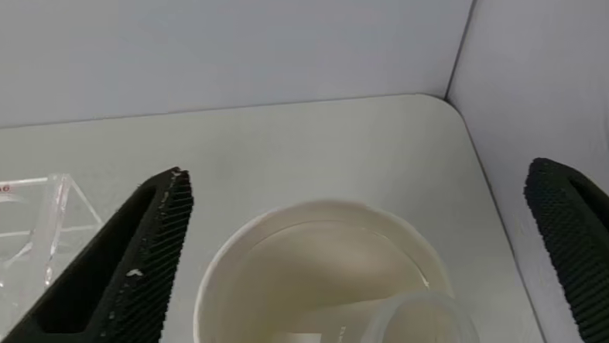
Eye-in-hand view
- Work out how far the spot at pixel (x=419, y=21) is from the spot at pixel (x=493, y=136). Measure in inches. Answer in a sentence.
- distance from the spot at pixel (x=419, y=21) to the spot at pixel (x=493, y=136) is roughly 3.0 in
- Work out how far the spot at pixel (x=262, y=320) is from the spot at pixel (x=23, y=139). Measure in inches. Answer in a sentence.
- distance from the spot at pixel (x=262, y=320) to the spot at pixel (x=23, y=139) is roughly 8.9 in
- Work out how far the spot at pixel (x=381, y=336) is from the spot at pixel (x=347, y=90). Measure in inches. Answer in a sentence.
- distance from the spot at pixel (x=381, y=336) to the spot at pixel (x=347, y=90) is roughly 8.0 in
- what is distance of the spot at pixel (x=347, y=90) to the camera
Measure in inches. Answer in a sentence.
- The spot at pixel (x=347, y=90) appears at a camera distance of 12.5 in.
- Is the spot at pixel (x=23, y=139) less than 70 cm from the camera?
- Yes.
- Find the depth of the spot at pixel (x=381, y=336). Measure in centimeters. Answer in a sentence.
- The spot at pixel (x=381, y=336) has a depth from the camera of 14.0 cm.
